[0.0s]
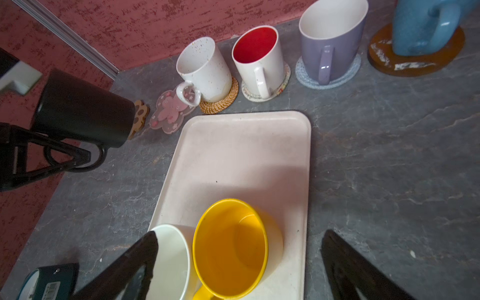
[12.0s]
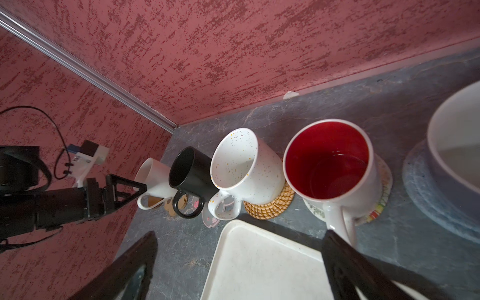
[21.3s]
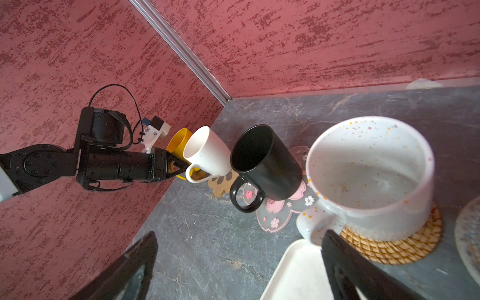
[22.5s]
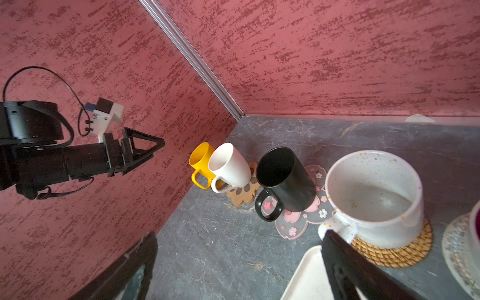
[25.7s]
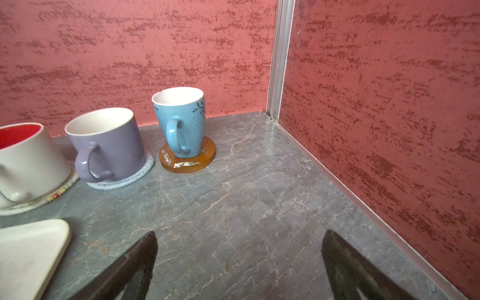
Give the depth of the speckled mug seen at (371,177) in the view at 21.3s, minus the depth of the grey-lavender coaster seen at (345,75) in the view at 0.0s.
-75 mm
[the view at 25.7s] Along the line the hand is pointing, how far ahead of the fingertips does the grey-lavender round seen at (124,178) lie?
166 mm
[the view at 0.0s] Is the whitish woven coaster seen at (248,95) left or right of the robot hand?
right
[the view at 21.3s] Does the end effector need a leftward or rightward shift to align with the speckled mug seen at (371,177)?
right
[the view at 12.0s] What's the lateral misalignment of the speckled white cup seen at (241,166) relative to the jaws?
right: 12 mm
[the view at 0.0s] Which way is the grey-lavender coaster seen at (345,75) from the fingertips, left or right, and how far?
right: 190 mm
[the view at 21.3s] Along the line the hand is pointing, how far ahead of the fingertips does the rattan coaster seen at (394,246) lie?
47 mm
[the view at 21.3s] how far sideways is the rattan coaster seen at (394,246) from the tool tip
right: 162 mm
